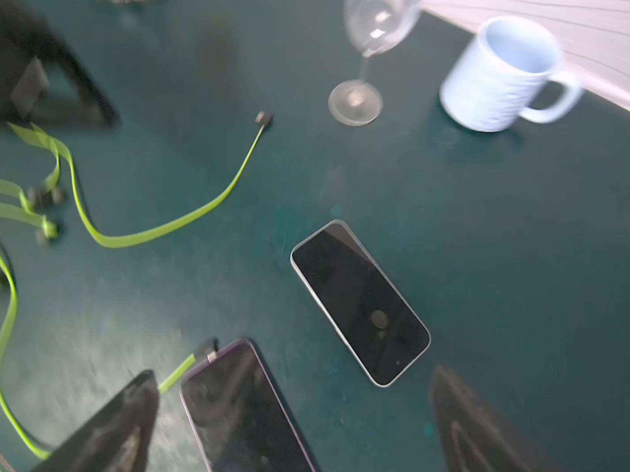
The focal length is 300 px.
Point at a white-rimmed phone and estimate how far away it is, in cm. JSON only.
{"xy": [384, 334], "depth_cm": 29.7}
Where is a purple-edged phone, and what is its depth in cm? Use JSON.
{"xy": [251, 445], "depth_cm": 25.7}
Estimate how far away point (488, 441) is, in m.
0.065
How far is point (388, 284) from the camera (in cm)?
31.7
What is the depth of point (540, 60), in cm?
35.2
